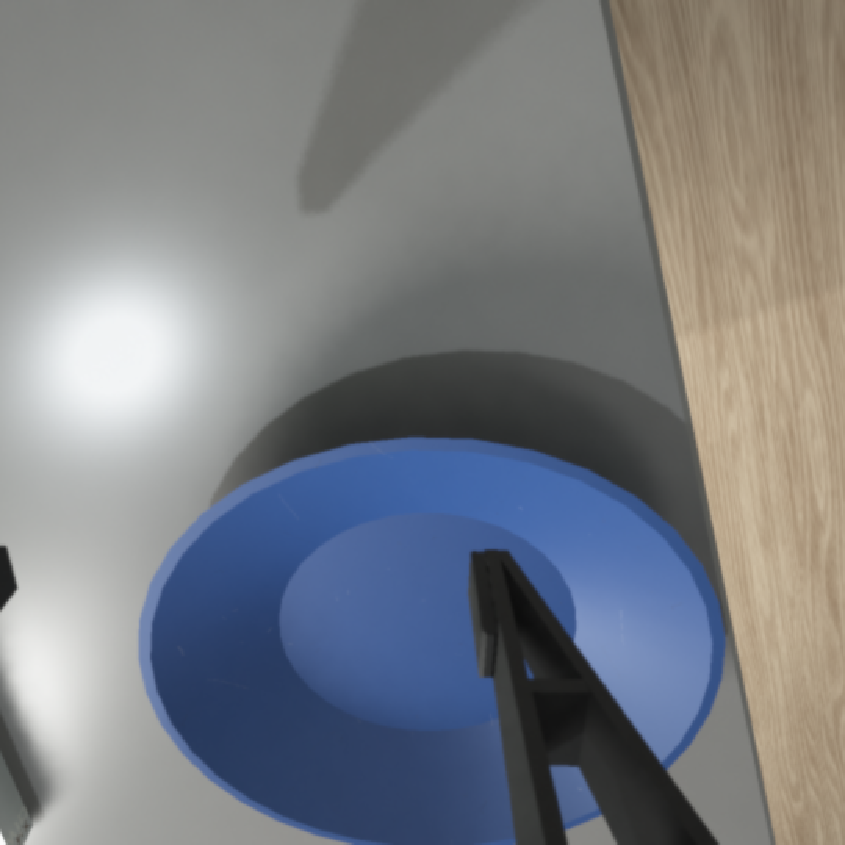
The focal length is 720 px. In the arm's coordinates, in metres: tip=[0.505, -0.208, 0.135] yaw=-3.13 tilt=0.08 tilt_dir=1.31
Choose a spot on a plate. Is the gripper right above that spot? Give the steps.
Plate: at (373, 639)
Spot straight below the gripper: (311, 353)
Gap right in the image: about 0.013 m
Gap up in the image: about -0.083 m
Image right, in the arm's axes = (cos(yaw), sin(yaw)) = (cos(-3.13), sin(-3.13)) = (-1.000, -0.012)
Image up, in the arm's axes = (-sin(yaw), cos(yaw)) = (0.012, -1.000)
Move = gap right * image right + gap up * image up = 0.013 * (-1.000, -0.012) + (-0.083) * (0.012, -1.000) = (-0.014, 0.083) m
Goal = tip + move = (0.505, -0.208) + (-0.014, 0.083) = (0.491, -0.125) m
Length of the move = sqrt((-0.014)^2 + 0.083^2) = 0.084 m
Lined up (within 0.02 m)? 0.084 >= 0.02, so no
